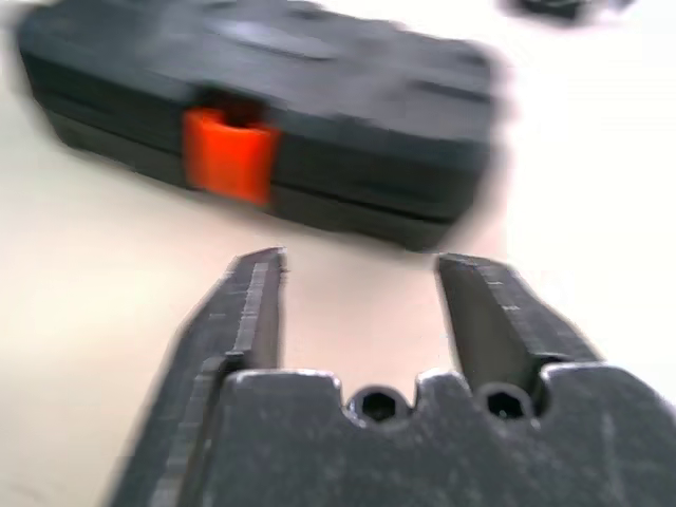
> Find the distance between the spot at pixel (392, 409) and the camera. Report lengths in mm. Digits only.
61
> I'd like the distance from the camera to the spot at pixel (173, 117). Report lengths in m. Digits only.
0.165
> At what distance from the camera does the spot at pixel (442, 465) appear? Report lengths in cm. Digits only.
4.8
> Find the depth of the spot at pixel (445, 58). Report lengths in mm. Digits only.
212
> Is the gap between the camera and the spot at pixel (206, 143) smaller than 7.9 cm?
no
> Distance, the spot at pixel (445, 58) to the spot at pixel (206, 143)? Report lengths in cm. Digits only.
13.0
